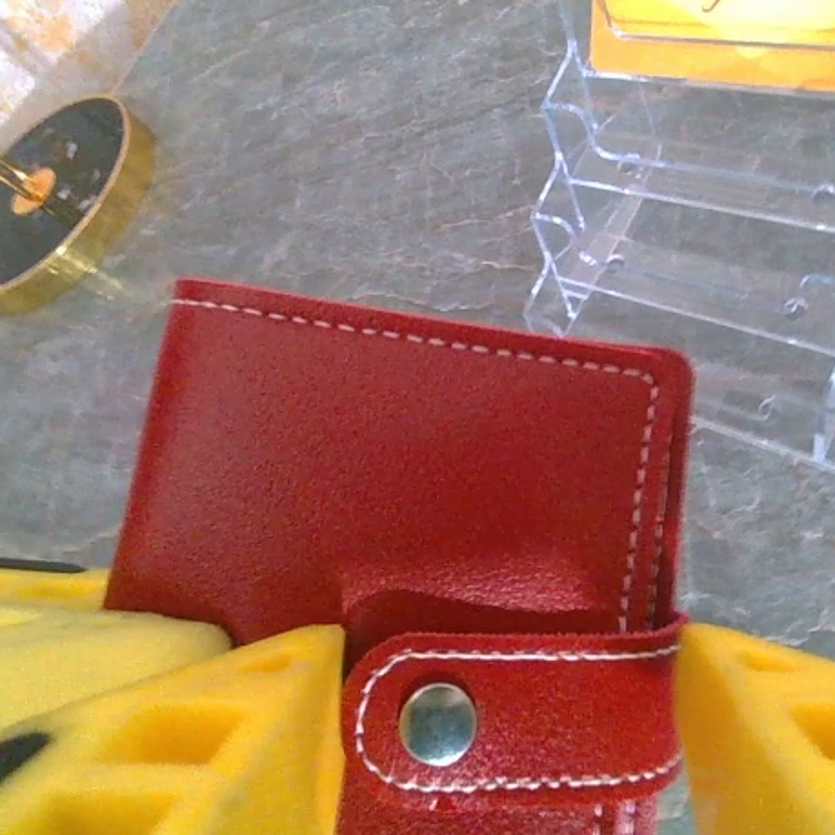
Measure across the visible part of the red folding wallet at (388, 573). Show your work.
Physical size: about 7.5 cm
Opposite edges: (123, 534), (677, 617)
Size in pixels = sqrt((677 - 123)^2 + (617 - 534)^2) = 560 px
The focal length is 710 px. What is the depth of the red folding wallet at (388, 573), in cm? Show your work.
Depth = focal length * physical size / size in pixels = 710 * 7.5 / 560 = 9.5 cm
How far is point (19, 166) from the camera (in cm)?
46.4
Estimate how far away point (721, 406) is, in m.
0.230
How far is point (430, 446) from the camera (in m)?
0.094
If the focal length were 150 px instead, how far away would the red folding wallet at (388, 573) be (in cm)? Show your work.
Depth = focal length * physical size / size in pixels = 150 * 7.5 / 560 = 2.0 cm
